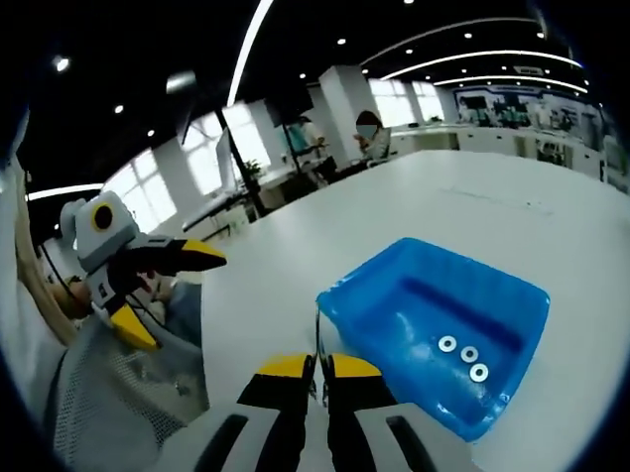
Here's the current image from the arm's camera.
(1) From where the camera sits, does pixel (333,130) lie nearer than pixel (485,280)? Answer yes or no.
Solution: No.
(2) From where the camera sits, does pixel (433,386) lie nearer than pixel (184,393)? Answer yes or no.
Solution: Yes.
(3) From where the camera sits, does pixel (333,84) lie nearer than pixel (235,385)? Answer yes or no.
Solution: No.
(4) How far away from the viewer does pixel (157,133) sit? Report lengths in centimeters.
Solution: 284.2
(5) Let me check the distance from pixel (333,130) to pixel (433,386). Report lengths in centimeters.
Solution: 492.7
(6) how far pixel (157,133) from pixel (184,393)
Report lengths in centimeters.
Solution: 454.7
